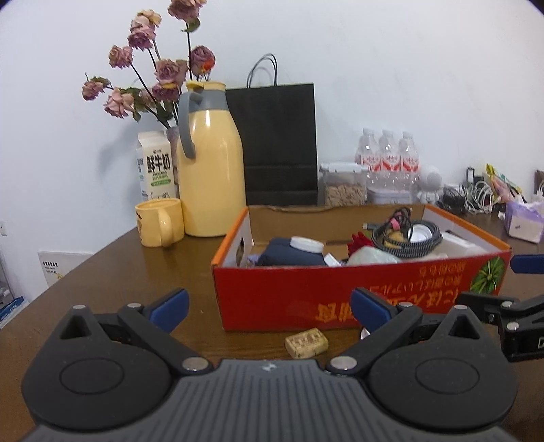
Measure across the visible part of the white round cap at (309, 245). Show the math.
Physical size ≈ 4.0 cm
Edge pixels: (290, 241), (323, 248)
Size in pixels = √((323 - 290)² + (248 - 241)²) = 34 px
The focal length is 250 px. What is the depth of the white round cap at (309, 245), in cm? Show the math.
Distance from the camera = focal length · physical size / size in pixels = 250 · 4.0 / 34 = 29.4 cm
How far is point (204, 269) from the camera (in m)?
0.359
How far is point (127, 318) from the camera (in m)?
0.079
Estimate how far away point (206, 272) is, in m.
0.352
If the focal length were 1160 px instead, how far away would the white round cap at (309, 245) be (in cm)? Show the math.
Distance from the camera = focal length · physical size / size in pixels = 1160 · 4.0 / 34 = 136.5 cm
